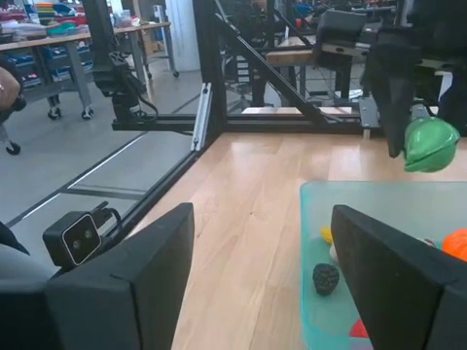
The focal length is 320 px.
Not the length, the width: how wide is the dark berry? Roughly is fine.
Answer: 0.02 meters
Let me know the depth of the dark berry. Roughly is fine.
Answer: 0.28 meters
